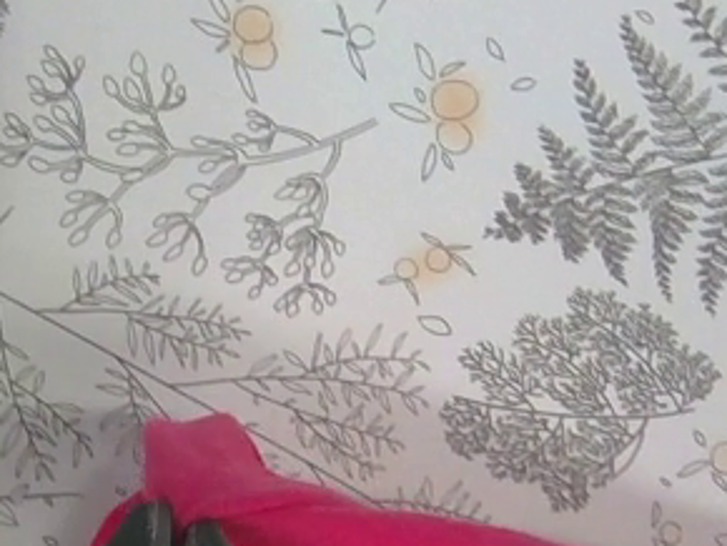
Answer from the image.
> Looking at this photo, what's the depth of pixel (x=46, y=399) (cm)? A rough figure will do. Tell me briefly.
The camera is 25 cm from pixel (x=46, y=399).
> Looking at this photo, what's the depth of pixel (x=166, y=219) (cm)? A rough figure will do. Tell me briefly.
The camera is 26 cm from pixel (x=166, y=219).
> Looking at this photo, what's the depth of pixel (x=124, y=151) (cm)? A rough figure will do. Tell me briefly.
The camera is 26 cm from pixel (x=124, y=151).
